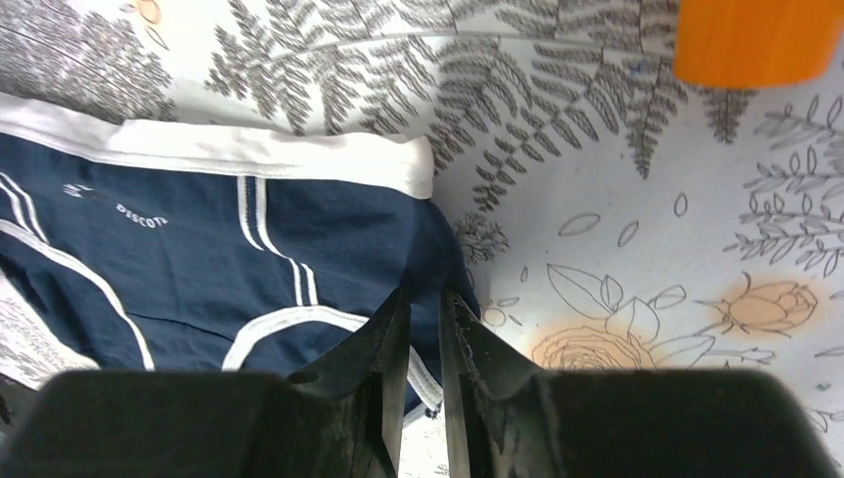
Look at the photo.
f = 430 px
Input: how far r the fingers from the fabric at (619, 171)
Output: The fingertips are 7.3 cm from the fabric at (619, 171).
